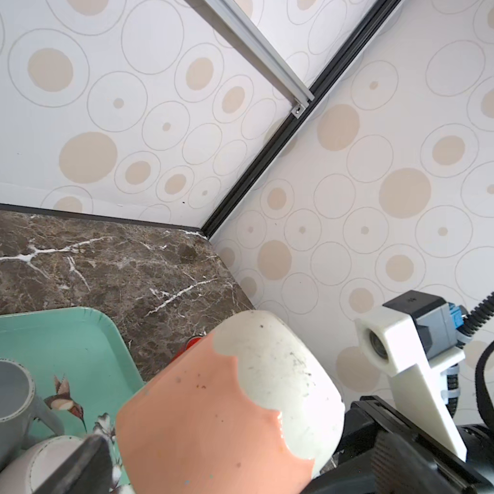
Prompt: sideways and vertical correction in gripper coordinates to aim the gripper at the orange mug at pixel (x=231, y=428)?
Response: 0.4 centimetres to the left / 3.3 centimetres down

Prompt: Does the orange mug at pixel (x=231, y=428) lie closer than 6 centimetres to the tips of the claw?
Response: Yes

